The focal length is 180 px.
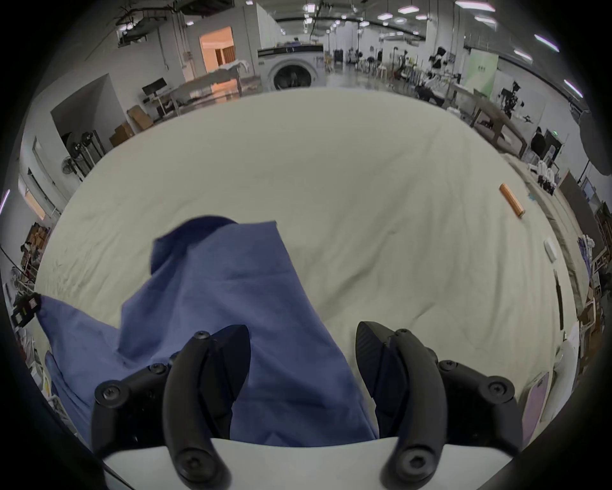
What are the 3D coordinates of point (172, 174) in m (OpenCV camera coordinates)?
(-0.233, -0.123, 0.244)

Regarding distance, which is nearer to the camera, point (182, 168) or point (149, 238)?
point (149, 238)

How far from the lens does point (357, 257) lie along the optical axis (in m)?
0.147

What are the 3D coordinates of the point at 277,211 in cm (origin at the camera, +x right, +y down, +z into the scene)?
(-2.9, -3.4, 17.8)

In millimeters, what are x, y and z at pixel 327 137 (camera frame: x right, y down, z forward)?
(34, -175, 261)

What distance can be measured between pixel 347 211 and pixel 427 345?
0.140 metres

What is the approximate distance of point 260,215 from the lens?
6.97 inches

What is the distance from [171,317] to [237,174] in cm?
20.1

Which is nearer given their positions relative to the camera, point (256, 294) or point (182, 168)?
point (256, 294)

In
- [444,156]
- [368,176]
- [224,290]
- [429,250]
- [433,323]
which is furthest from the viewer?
[444,156]

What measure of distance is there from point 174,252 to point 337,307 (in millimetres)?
201

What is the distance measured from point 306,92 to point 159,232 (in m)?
0.629

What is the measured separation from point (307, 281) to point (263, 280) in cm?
5.7

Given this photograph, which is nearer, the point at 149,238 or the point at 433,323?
the point at 433,323

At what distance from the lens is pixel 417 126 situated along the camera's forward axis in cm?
31.3

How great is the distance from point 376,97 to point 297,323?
2.278ft

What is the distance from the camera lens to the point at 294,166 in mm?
219

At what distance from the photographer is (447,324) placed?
10.9 cm

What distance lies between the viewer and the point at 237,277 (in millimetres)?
177

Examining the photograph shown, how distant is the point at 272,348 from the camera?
0.484 feet

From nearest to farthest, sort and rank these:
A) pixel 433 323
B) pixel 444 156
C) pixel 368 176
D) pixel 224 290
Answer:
pixel 433 323, pixel 224 290, pixel 368 176, pixel 444 156

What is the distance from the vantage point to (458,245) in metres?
0.147

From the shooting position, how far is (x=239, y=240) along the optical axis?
189 millimetres
